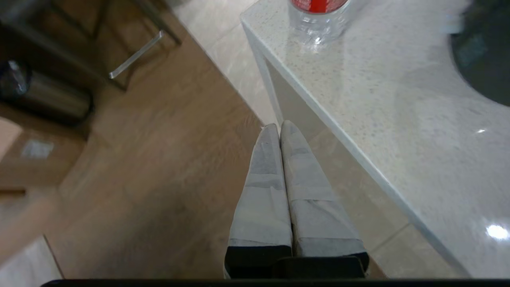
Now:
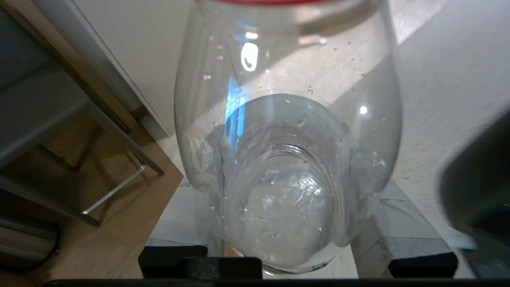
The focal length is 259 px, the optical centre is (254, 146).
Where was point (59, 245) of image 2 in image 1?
[93, 105]
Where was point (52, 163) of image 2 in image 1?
[69, 28]
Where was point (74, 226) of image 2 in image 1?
[103, 90]
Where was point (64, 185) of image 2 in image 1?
[86, 52]
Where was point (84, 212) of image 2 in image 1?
[111, 75]
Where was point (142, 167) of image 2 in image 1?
[159, 34]
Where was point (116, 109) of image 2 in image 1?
out of view
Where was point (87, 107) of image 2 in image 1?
out of view
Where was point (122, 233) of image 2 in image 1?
[147, 97]
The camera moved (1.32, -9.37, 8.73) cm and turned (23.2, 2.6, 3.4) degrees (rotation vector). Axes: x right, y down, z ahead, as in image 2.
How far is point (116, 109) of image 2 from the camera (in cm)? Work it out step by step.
In image 1: out of view, so can't triangulate
Depth ~ 149.2 cm
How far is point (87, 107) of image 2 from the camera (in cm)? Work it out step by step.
In image 1: out of view, so can't triangulate
Depth ~ 93.7 cm
